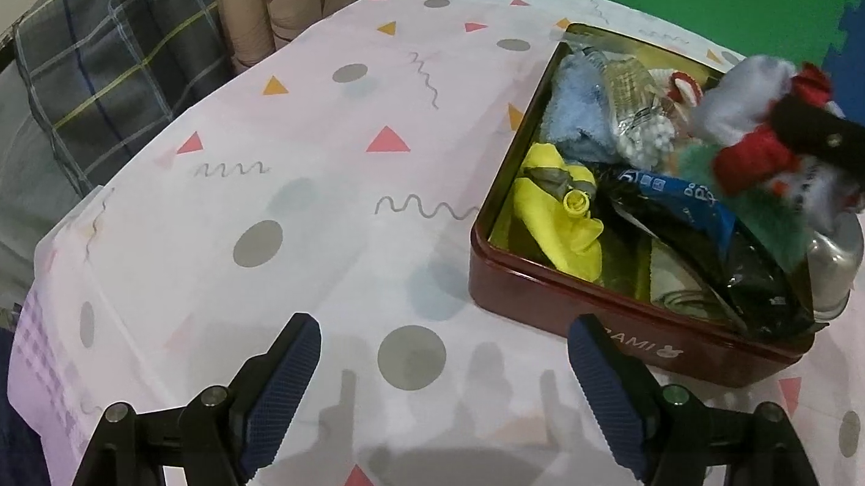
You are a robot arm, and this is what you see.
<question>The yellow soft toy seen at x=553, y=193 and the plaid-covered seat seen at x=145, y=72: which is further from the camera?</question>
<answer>The plaid-covered seat is more distant.</answer>
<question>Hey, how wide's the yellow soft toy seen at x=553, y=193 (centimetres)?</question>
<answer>About 3.5cm across.</answer>
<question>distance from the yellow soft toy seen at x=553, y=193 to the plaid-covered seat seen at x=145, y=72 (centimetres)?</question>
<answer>Around 64.4cm, point to point.</answer>
